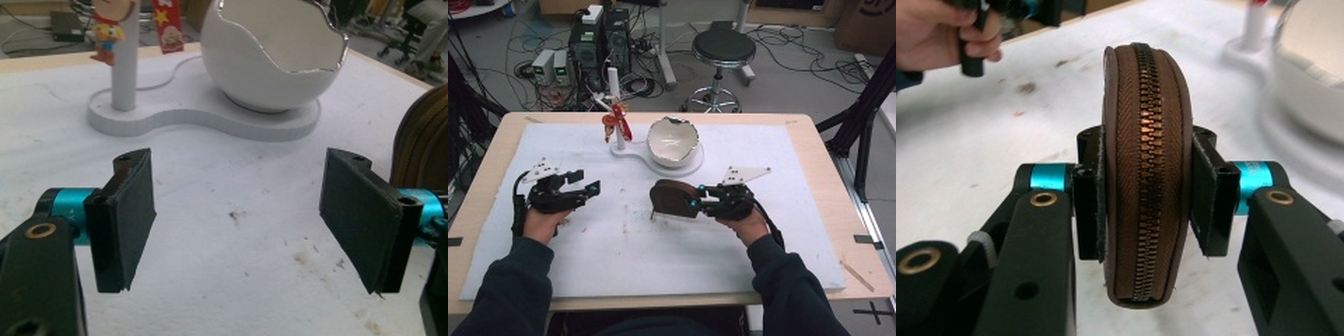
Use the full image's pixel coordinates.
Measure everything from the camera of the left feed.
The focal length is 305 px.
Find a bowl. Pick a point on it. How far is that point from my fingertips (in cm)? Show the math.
Where the fingertips would meet: pixel (237, 188), depth ≈ 11.4 cm
Bowl: pixel (275, 48), depth ≈ 33.5 cm
Ahead = object depth - fingertip depth = 33.5 - 11.4 = 22.1 cm
Right of the fingertips ≈ 6.1 cm
Down from the fingertips ≈ -14.0 cm
Distance = √(ahead² + right² + down²) = √(22.1² + 6.1² + (-14.0)²) = 26.9 cm
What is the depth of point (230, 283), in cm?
17.0
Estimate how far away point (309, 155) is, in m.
0.28
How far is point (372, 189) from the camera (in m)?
0.08
